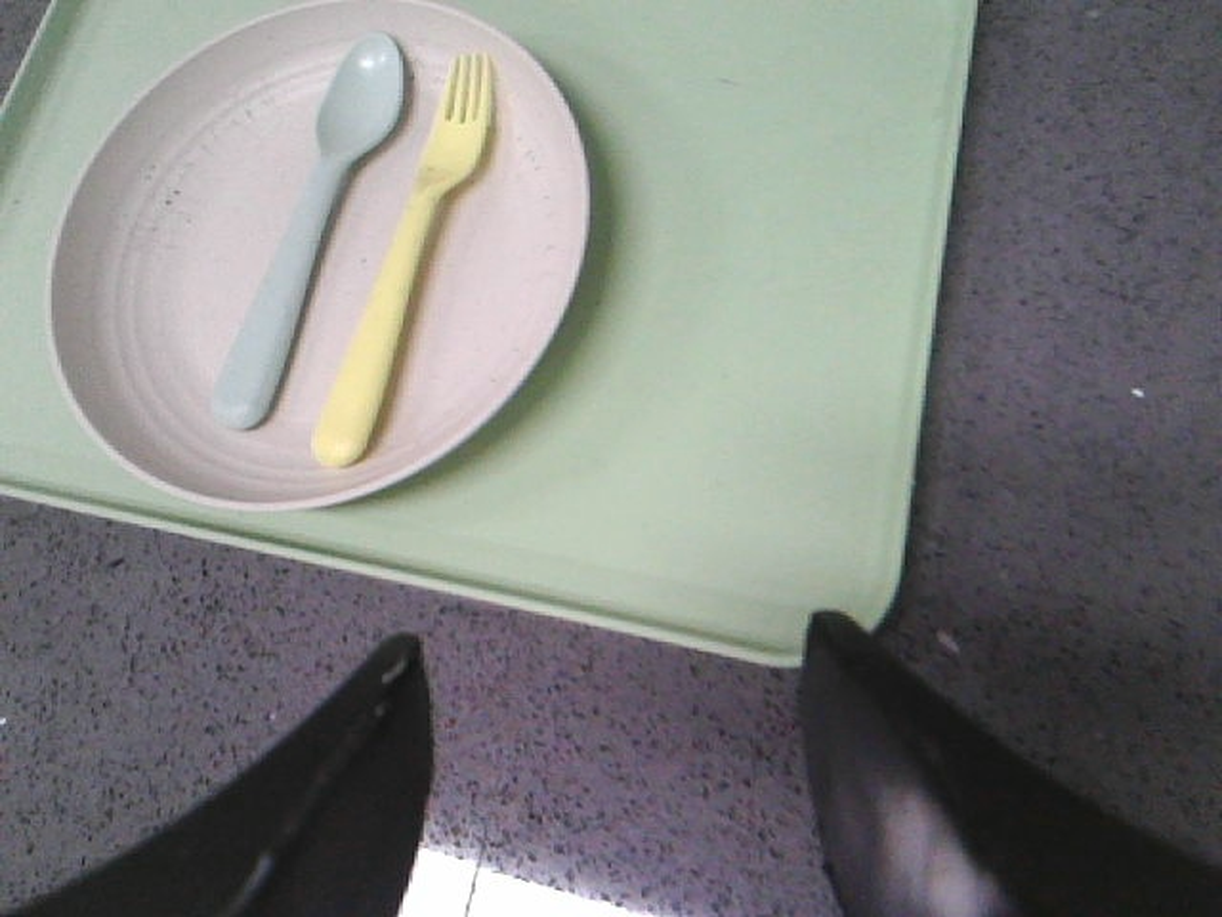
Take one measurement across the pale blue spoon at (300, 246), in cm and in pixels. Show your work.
Physical size ≈ 16.0 cm
Opposite edges: (222, 423), (392, 39)
Size in the image = sqrt((392 - 222)^2 + (423 - 39)^2) = 420 px
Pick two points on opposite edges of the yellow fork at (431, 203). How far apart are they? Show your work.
Physical size ≈ 16.3 cm
Opposite edges: (332, 465), (487, 58)
Size in the image = sqrt((487 - 332)^2 + (465 - 58)^2) = 436 px
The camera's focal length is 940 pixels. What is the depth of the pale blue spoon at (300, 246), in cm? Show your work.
Distance from the camera = focal length * physical size / size in the image = 940 * 16.0 / 420 = 35.8 cm
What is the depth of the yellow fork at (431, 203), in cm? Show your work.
Distance from the camera = focal length * physical size / size in the image = 940 * 16.3 / 436 = 35.1 cm
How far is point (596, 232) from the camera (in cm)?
33.9
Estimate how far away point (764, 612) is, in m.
0.28
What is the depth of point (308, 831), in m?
0.07
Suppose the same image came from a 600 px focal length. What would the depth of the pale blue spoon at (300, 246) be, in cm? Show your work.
Distance from the camera = focal length * physical size / size in the image = 600 * 16.0 / 420 = 22.9 cm
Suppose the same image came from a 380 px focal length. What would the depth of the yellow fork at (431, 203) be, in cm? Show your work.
Distance from the camera = focal length * physical size / size in the image = 380 * 16.3 / 436 = 14.2 cm
